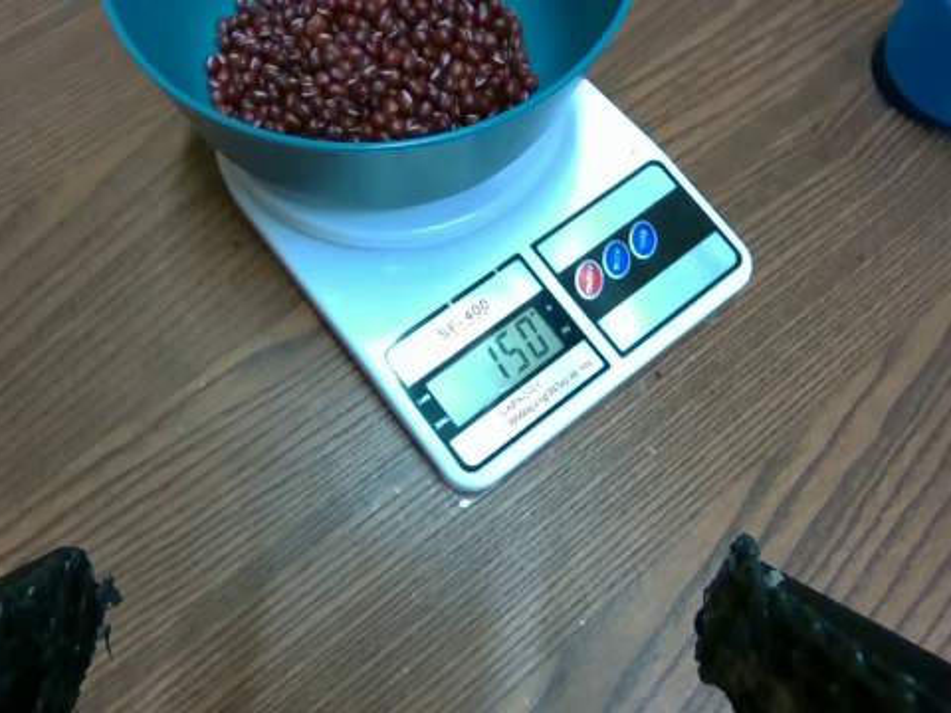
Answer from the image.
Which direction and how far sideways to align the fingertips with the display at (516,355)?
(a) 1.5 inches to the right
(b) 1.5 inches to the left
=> a
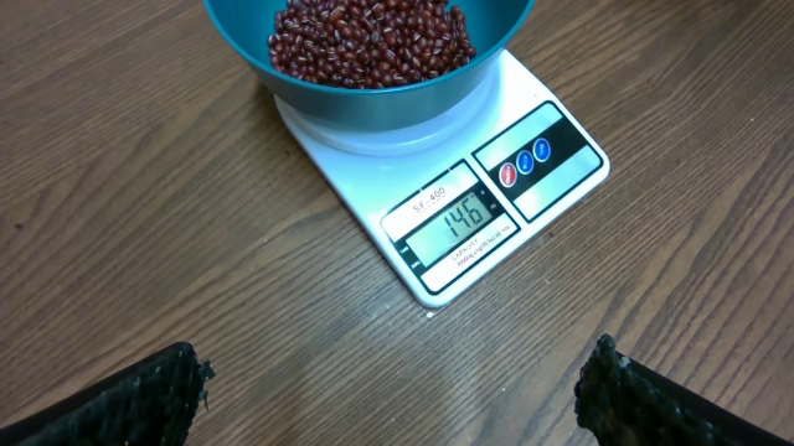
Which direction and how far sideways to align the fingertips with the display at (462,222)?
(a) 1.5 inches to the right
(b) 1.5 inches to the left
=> a
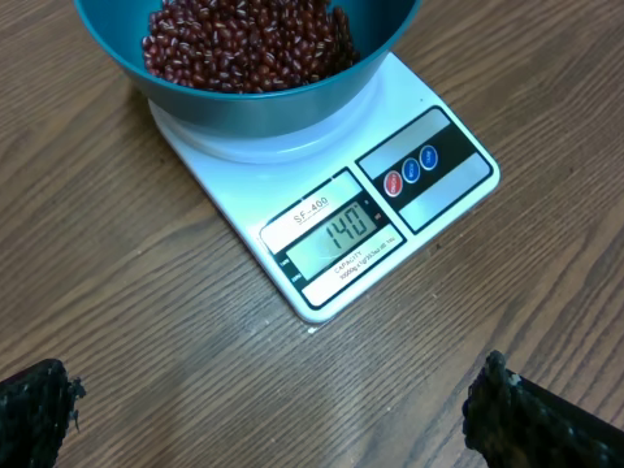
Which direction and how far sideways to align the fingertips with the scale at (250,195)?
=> 0.6 inches to the left
